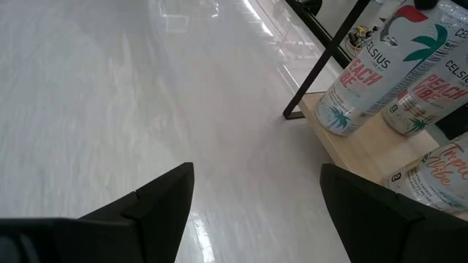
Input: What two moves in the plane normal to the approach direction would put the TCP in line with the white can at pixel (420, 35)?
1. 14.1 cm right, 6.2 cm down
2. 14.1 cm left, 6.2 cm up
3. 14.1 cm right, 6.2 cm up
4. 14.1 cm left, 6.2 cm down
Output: 3
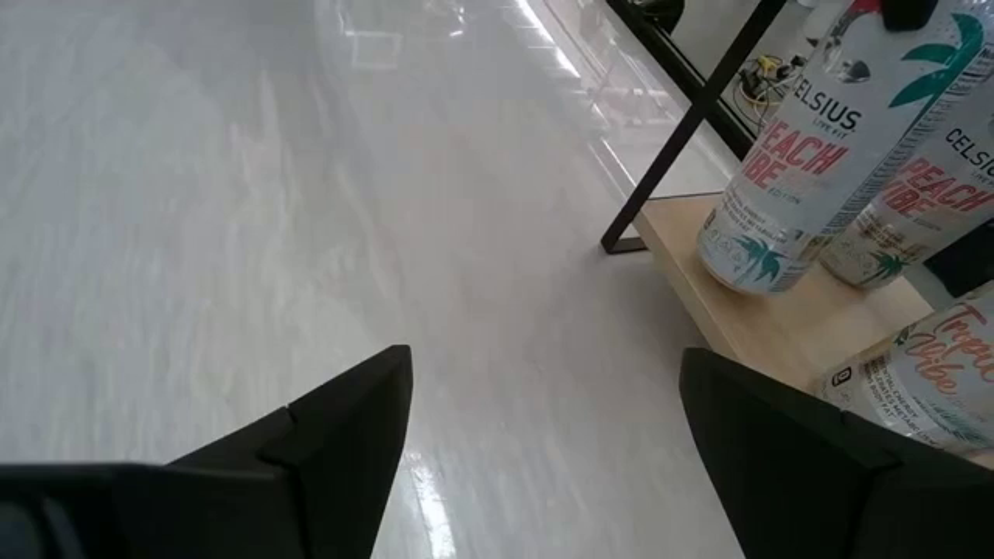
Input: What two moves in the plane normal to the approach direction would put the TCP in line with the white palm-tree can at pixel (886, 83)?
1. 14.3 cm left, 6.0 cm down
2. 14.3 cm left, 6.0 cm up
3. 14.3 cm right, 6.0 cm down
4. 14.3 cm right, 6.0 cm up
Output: 4
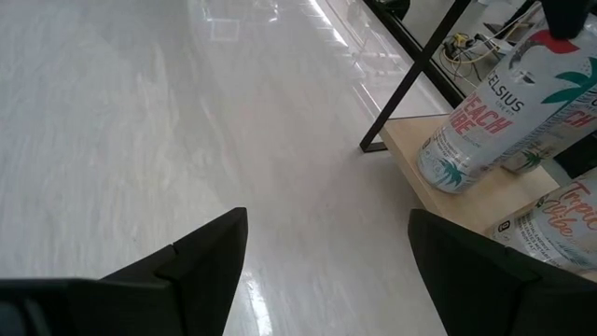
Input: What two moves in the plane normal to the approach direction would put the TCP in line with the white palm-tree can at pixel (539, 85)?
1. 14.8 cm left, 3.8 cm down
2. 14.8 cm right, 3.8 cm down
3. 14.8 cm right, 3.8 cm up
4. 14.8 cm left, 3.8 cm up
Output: 3
